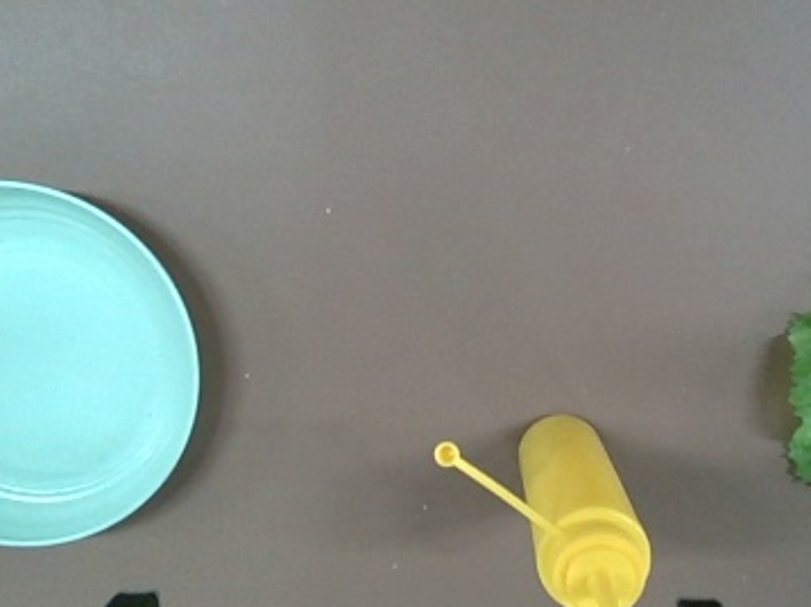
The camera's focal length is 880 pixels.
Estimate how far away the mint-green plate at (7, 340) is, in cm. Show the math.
Physical size ≈ 19.6 cm
Opposite edges: (10, 184), (10, 544)
Size in pixels = 544 - 184 = 360 px
Distance = focal length * physical size / size in pixels = 880 * 19.6 / 360 = 47.9 cm
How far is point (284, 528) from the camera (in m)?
0.50
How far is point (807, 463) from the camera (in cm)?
49.2
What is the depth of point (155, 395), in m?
0.48
